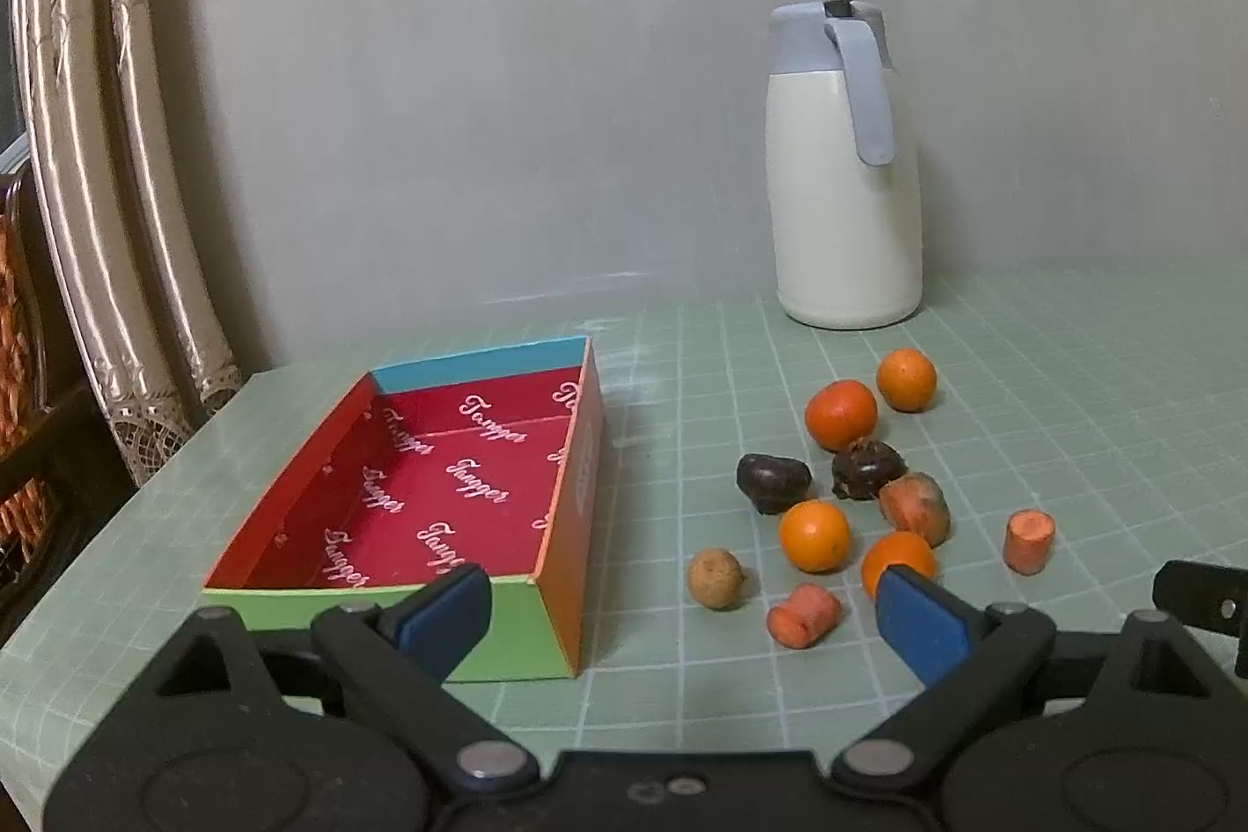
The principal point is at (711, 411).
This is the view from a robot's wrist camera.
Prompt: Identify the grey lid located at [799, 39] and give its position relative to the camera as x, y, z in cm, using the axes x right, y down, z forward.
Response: (8.0, -27.4, 42.2)

